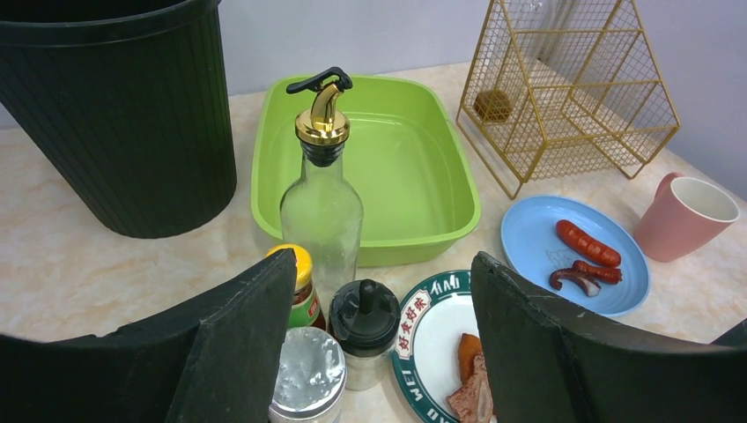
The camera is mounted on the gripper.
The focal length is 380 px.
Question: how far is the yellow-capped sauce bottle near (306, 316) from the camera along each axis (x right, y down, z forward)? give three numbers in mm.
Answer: [-54, 78, 280]

